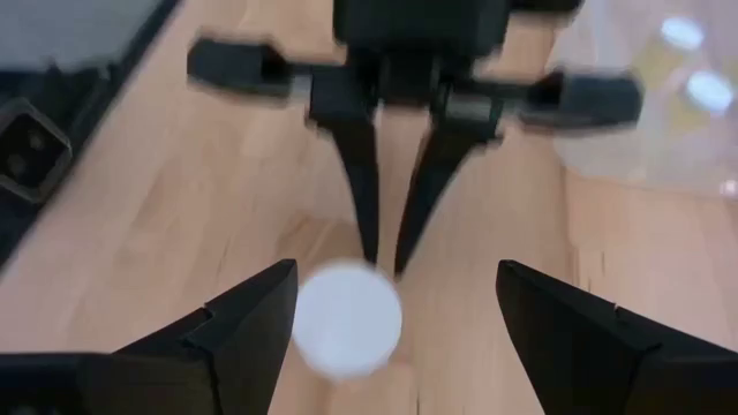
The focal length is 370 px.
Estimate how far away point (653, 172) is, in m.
0.251
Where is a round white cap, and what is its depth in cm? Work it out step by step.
Pixel: (683, 34)
Endpoints: (662, 26), (702, 39)
Size in pixels = √((702 - 662)² + (39 - 26)²) = 42 px
True size ≈ 2.6 cm
Depth = focal length · true size / size in pixels = 370 · 2.6 / 42 = 22.9 cm
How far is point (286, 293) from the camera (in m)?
0.094
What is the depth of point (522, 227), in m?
0.246
